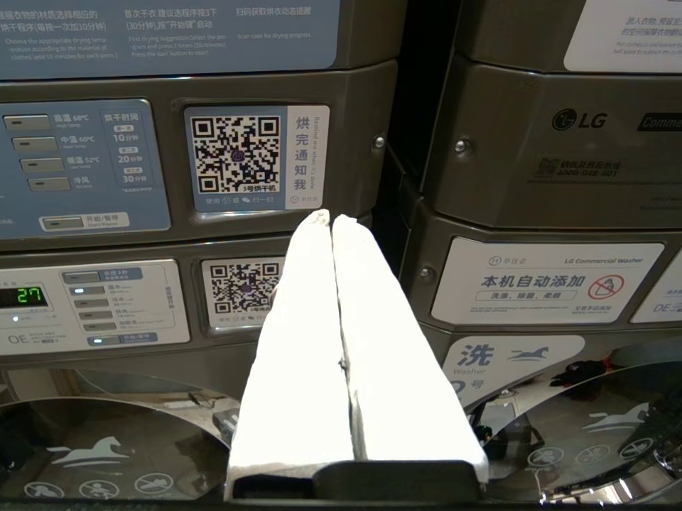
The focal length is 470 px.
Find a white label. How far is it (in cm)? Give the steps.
Position in the image: (546, 281)
Endpoints: (440, 280), (639, 286)
Apparent size = sqrt((639 - 440)^2 + (286 - 280)^2) = 199 px
Real size ≈ 19.5 cm
Distance = focal length * real size / apparent size = 470 * 19.5 / 199 = 46.1 cm
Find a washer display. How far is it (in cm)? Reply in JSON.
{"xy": [0, 296], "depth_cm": 39.6}
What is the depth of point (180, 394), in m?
0.53
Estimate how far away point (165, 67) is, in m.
0.29
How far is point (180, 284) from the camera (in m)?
0.41
